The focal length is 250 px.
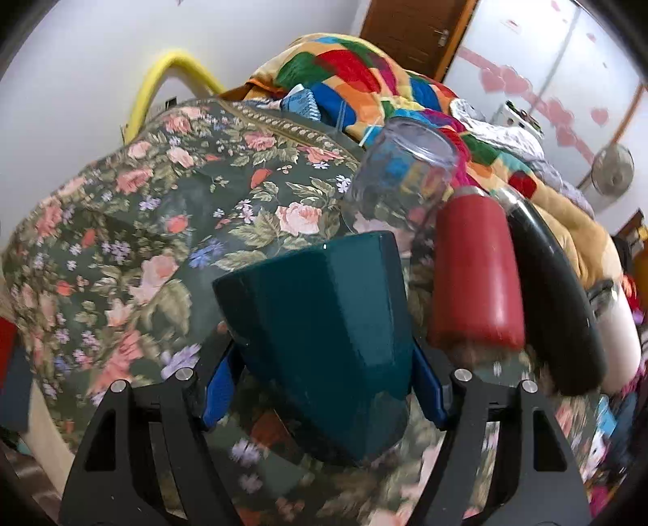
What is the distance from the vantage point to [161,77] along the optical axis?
0.667 m

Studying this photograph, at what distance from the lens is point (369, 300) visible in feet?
0.232

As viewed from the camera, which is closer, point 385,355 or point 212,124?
point 385,355

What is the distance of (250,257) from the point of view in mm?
162

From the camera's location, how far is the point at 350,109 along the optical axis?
42.3 centimetres

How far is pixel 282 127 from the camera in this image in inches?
15.88

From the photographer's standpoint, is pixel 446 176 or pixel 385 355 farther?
pixel 446 176

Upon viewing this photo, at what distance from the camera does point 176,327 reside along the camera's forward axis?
0.127m

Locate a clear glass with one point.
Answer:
(401, 178)

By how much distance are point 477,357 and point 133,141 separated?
44.3cm

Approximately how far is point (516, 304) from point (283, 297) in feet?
0.428

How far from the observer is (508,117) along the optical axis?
1090mm

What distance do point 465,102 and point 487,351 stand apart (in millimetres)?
982

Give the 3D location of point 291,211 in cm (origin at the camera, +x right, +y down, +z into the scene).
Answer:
(-2.6, -3.8, 19.0)

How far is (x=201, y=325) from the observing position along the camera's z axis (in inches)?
5.18

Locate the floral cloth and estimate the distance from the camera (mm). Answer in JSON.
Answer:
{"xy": [170, 219], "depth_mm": 188}

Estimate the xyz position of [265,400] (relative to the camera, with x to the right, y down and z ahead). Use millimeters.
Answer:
(-32, 76, 118)

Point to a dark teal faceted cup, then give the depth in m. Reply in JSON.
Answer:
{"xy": [324, 336], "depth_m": 0.067}

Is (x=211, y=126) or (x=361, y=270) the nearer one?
(x=361, y=270)

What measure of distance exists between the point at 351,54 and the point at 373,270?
2.219 ft
